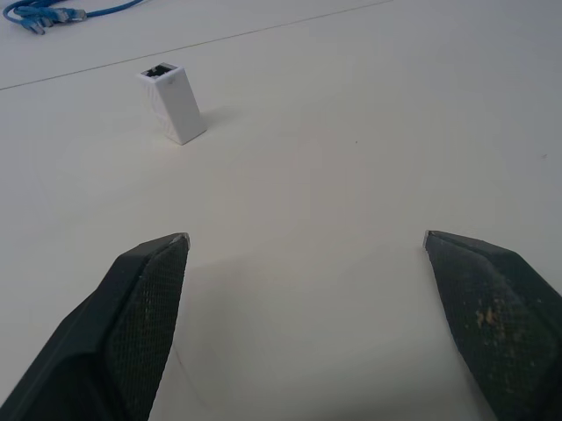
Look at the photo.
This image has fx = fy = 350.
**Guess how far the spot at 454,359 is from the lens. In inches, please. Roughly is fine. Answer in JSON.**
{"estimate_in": 3}

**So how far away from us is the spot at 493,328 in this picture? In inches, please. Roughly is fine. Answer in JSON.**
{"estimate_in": 3}

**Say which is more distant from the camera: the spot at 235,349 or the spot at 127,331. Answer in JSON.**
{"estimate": "spot at 235,349"}

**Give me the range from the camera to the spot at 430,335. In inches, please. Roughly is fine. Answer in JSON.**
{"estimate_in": 4}

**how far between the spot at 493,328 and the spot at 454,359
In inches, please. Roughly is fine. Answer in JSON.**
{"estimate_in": 1}

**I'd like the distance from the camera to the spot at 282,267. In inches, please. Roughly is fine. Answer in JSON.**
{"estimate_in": 4}

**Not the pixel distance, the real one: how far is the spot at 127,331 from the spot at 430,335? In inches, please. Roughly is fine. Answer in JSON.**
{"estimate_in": 3}

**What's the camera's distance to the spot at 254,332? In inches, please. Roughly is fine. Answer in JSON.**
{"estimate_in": 4}

